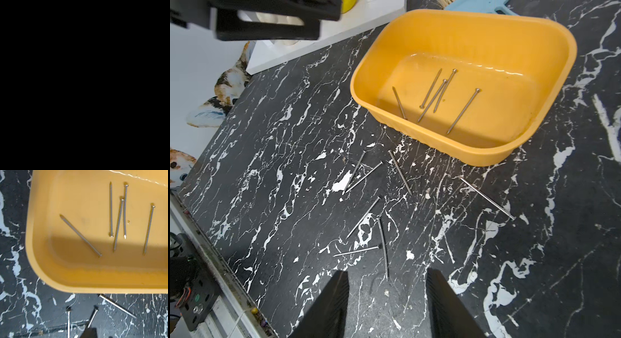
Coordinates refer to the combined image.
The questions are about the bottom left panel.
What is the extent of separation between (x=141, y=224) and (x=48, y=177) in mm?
138

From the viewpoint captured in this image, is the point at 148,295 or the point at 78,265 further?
the point at 148,295

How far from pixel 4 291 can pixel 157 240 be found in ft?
0.701

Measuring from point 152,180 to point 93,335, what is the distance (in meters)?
0.233

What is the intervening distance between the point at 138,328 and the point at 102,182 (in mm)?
218

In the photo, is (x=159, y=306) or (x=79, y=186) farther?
(x=159, y=306)

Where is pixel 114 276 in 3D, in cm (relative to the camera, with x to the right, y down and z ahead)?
(4.2, 2.8, 23.8)

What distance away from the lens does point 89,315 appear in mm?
267

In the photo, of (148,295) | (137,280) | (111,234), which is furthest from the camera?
(148,295)

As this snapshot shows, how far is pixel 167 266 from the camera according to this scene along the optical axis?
0.267 meters

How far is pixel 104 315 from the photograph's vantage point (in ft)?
0.885

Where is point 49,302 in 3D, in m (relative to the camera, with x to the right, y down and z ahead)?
(-0.040, 0.058, 0.260)

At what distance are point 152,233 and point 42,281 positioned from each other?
16.7 centimetres

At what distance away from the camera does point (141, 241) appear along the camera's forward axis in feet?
0.848

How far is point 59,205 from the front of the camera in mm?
244

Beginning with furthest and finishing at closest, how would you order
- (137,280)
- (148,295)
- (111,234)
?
(148,295) > (111,234) > (137,280)

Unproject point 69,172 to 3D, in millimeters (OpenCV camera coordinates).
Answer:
(-17, -101, 239)

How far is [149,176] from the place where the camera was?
23.8 cm

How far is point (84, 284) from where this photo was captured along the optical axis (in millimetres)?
203

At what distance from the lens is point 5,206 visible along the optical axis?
24.3 centimetres

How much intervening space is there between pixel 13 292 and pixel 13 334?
48 mm

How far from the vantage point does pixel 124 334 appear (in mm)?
276

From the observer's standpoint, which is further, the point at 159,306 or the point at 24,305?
the point at 159,306
